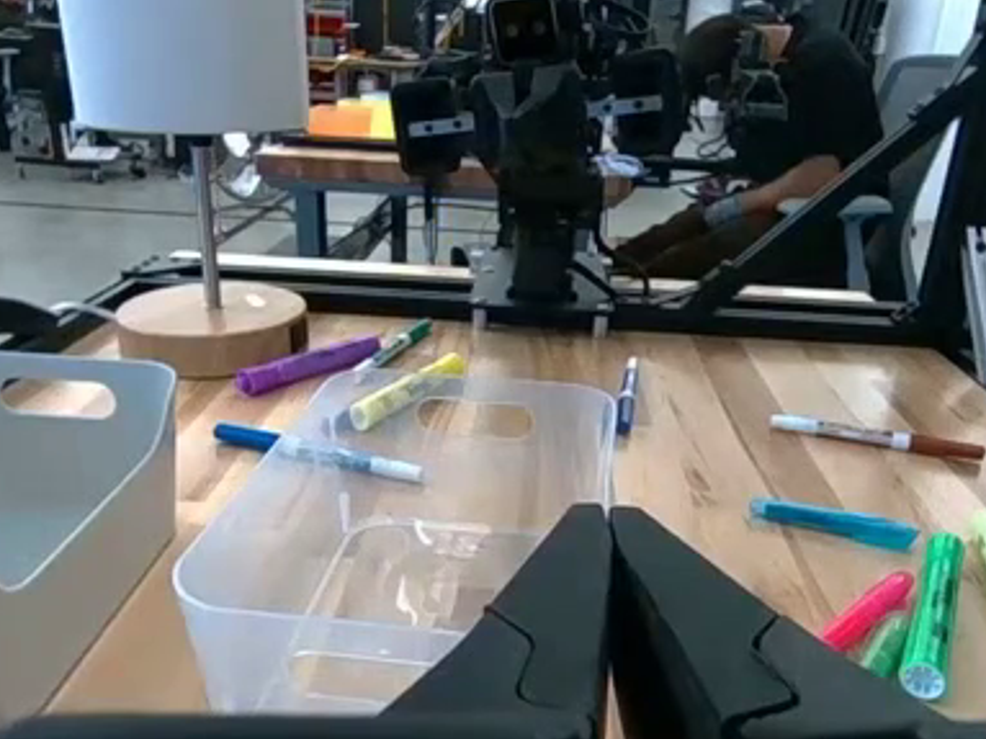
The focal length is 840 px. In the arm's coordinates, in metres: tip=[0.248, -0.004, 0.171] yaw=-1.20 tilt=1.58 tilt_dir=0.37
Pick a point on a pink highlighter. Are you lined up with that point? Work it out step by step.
Pink highlighter: pixel (881, 601)
Going straight down, the gripper lands: below the image
Gap right in the image ≈ 0.155 m
Gap up in the image ≈ 0.235 m
Image right, in the arm's axes = (cos(yaw), sin(yaw)) = (cos(-1.20), sin(-1.20)) = (0.362, -0.932)
Image up, in the arm's axes = (-sin(yaw), cos(yaw)) = (0.932, 0.362)
Move = gap right × image right + gap up × image up = 0.155 × (0.362, -0.932) + 0.235 × (0.932, 0.362) = (0.275, -0.059) m
New position = tip + move = (0.248, -0.004) + (0.275, -0.059) = (0.523, -0.063) m
Length of the move = √(0.275² + (-0.059)²) = 0.281 m
Lined up (within 0.02 m)? 0.281 ≥ 0.02, so no
